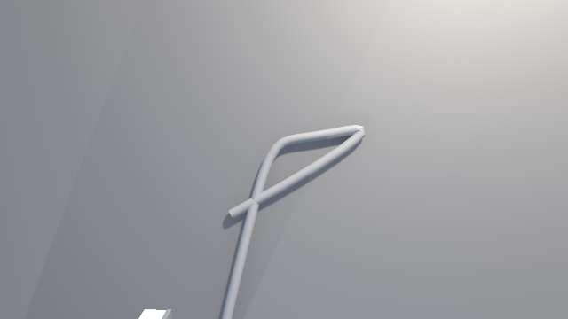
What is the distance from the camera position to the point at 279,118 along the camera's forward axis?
0.263 metres

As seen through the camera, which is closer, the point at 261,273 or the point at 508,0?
the point at 261,273

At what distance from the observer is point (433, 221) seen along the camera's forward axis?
24.6 cm

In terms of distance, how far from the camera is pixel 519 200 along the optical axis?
0.807 feet

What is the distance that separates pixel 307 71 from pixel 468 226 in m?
0.151

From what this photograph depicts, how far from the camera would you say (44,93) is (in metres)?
0.274

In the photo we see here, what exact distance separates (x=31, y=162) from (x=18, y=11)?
0.398 ft

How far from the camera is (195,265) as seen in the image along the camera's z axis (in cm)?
24.7

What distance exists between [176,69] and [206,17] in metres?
0.046

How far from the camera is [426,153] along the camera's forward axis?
25.4cm

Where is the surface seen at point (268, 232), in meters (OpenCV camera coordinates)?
(-0.010, 0.049, 0.249)

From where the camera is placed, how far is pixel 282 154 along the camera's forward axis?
25.8cm

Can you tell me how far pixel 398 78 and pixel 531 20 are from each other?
0.345ft

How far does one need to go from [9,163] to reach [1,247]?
0.192 ft

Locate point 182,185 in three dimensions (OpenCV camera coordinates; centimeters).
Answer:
(-7.0, 1.8, 25.7)

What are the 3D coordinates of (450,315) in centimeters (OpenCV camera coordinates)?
(10.5, 9.8, 23.5)

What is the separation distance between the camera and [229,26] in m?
0.277

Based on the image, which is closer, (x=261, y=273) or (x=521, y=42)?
(x=261, y=273)

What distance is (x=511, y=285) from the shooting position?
23.7 centimetres

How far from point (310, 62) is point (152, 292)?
191 mm
